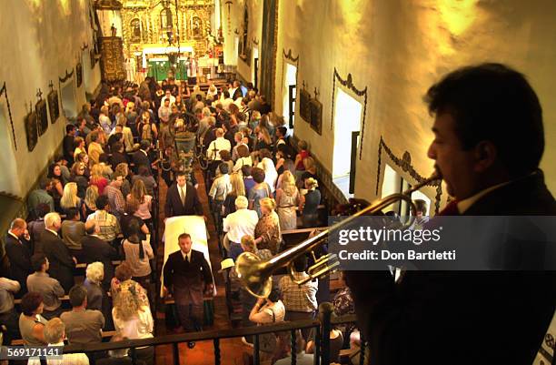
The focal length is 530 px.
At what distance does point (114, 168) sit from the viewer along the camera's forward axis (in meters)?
10.1

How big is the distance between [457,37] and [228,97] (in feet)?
36.5

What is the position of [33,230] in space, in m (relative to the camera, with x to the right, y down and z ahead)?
(-3.38, 0.67, 7.34)

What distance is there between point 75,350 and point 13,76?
8.48 meters

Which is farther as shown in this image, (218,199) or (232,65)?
(232,65)

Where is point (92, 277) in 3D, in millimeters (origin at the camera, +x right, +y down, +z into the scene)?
(-1999, 1017, 5711)

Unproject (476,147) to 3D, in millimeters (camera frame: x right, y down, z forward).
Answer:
(568, -99, 1518)

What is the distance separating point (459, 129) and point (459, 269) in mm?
407

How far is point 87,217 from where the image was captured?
8031 mm

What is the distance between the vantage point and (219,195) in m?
9.05

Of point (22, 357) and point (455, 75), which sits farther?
point (22, 357)

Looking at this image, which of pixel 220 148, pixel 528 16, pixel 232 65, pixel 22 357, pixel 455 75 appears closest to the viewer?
pixel 455 75

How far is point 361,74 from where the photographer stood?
29.1ft

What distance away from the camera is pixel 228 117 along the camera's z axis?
1324cm

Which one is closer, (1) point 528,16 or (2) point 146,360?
(1) point 528,16

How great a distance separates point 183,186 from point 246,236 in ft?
8.99

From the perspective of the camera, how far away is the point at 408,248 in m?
1.95

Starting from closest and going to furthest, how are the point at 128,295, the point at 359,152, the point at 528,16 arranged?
1. the point at 528,16
2. the point at 128,295
3. the point at 359,152

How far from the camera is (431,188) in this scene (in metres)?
6.19

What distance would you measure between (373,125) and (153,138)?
6.41m

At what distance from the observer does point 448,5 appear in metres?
5.80

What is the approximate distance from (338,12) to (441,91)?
8.99 meters

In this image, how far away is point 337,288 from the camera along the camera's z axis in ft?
24.5
